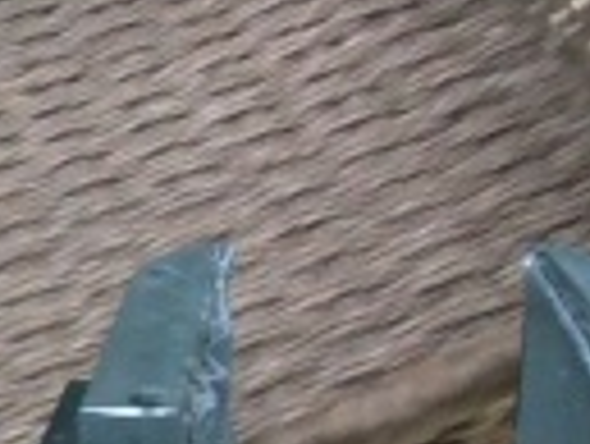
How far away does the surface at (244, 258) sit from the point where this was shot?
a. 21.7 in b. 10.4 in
b.
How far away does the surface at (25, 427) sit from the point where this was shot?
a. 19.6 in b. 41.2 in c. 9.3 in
c.
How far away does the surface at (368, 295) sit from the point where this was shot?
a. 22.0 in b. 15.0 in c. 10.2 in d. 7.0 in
c.
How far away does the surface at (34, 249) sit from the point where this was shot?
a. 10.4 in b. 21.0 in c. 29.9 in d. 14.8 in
a.
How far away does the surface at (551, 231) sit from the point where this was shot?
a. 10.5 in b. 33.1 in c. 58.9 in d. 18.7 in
a.
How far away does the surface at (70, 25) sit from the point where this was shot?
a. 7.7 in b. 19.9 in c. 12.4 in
c.
